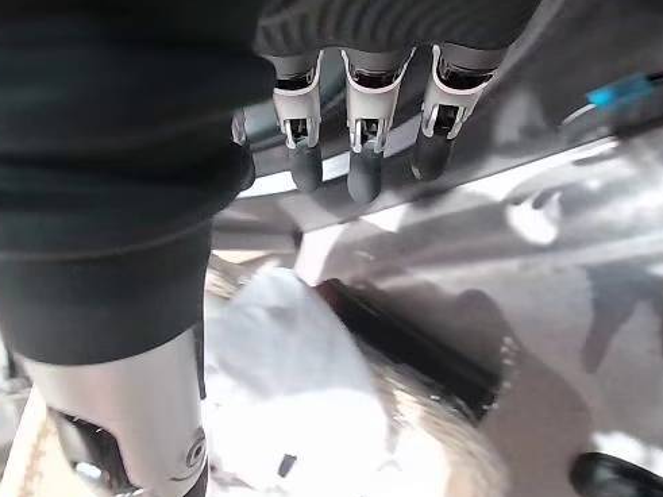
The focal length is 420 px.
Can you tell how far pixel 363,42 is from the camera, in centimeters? 8.4 cm
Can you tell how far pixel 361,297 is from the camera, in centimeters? 71.1 cm
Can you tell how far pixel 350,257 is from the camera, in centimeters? 73.6 cm
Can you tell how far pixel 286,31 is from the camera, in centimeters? 7.8 cm
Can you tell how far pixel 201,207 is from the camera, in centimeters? 6.1 cm
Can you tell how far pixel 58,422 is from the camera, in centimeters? 6.9 cm
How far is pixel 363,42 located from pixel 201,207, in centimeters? 4.6 cm
